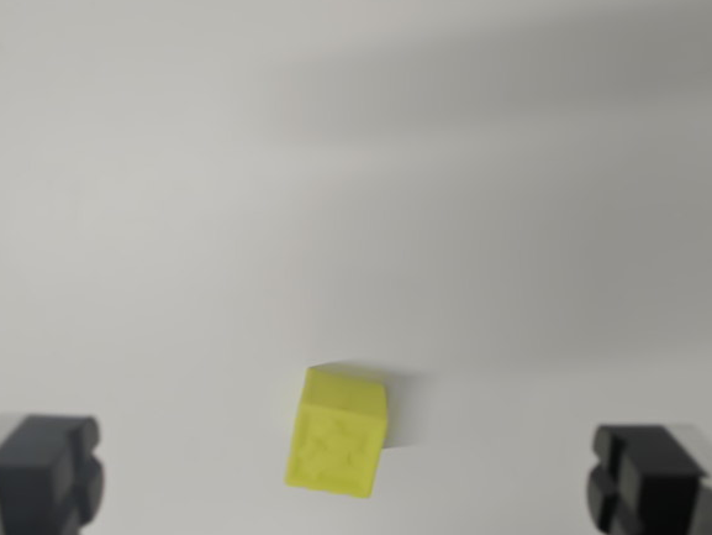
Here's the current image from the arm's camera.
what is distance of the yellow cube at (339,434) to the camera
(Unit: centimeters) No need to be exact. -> 38 cm
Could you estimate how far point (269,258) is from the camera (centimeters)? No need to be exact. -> 40 cm
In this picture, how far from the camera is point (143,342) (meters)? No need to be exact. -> 0.42 m
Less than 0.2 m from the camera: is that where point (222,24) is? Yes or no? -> no
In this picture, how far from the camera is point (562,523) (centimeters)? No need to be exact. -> 45 cm
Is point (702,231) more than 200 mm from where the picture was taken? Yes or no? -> yes
